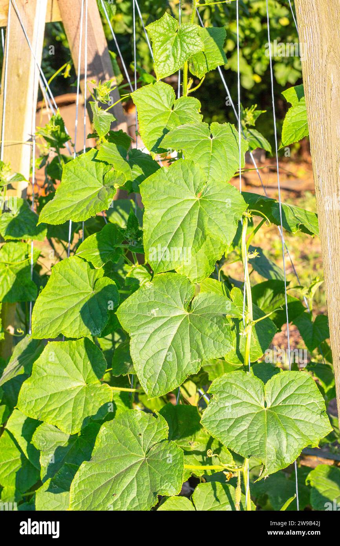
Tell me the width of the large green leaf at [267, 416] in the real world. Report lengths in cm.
Around 16.7 centimeters, I'd say.
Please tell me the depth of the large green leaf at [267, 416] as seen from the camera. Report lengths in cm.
About 100.2 centimeters.
